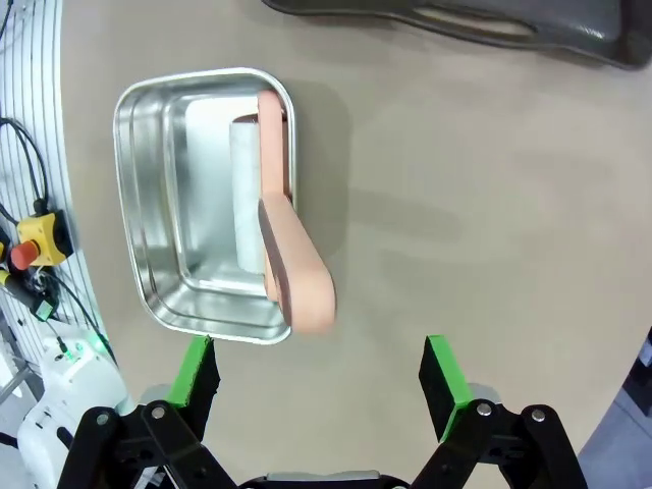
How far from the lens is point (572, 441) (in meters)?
0.337

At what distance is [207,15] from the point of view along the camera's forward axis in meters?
0.225

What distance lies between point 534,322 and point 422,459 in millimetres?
212

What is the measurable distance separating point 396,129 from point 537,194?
116mm

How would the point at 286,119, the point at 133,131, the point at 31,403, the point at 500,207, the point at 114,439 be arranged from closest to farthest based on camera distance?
the point at 114,439
the point at 286,119
the point at 133,131
the point at 500,207
the point at 31,403

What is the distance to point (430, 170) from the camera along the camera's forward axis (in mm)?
249

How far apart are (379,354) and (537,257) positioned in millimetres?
158

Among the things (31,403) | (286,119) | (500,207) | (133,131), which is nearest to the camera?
(286,119)

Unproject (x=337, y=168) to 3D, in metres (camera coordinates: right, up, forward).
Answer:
(0.008, 0.059, 0.259)

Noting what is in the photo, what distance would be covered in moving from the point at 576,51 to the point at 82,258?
67.5cm

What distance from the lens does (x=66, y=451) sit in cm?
43.6

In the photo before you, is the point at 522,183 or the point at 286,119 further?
the point at 522,183

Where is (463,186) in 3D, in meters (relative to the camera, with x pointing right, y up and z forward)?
(0.097, 0.046, 0.250)

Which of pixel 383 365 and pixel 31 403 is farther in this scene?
pixel 31 403

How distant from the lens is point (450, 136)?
0.780 feet

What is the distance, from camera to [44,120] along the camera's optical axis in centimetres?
43.0

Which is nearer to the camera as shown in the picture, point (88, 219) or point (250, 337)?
point (250, 337)

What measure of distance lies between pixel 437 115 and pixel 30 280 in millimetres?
701

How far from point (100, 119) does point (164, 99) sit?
84 millimetres

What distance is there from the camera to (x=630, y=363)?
284mm

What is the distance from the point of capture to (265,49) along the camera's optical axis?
0.760 feet

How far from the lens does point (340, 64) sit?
230mm

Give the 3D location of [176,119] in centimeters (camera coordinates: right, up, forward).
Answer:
(-11.6, 10.1, 25.7)
